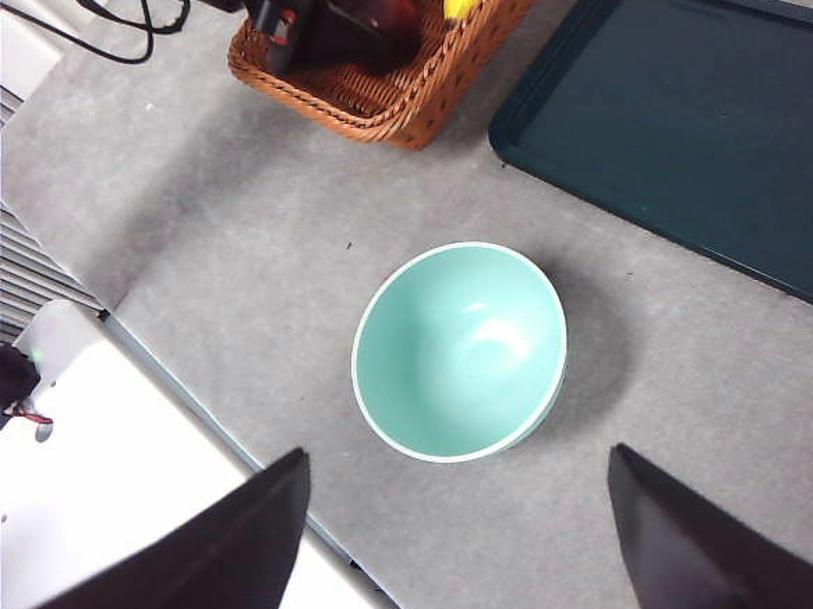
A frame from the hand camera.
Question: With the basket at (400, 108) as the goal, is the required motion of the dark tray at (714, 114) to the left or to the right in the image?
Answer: left

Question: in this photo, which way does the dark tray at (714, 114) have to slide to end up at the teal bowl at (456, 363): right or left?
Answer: left

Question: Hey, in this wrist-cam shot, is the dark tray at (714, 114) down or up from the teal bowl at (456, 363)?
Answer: up

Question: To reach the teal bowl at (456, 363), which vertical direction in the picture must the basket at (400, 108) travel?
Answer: down

